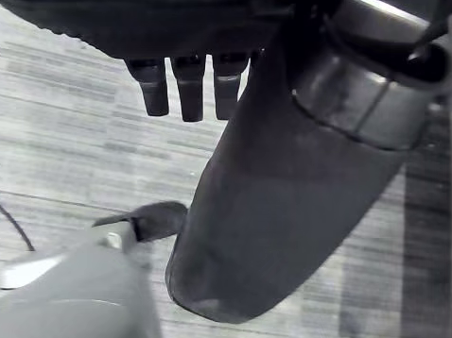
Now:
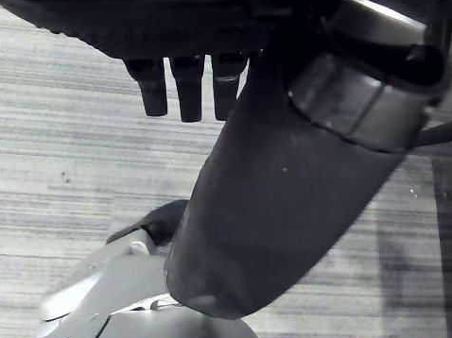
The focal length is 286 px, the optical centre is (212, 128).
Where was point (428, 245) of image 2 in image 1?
hidden
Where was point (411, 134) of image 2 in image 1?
on the gripper
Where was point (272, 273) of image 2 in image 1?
on the gripper
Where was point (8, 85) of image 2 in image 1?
out of view
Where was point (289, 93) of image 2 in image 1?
on the gripper
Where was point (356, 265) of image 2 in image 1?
hidden
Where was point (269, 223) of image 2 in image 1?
on the gripper
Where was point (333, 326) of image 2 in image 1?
hidden
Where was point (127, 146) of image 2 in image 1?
hidden
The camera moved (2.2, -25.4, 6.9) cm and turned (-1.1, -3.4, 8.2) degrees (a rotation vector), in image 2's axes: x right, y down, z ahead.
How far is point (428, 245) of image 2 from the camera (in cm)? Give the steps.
In image 1: hidden, so can't triangulate
Estimated depth ≈ 64.0 cm
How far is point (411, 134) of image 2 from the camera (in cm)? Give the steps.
In image 1: it moves with the camera, so can't triangulate
Estimated depth ≈ 5.1 cm
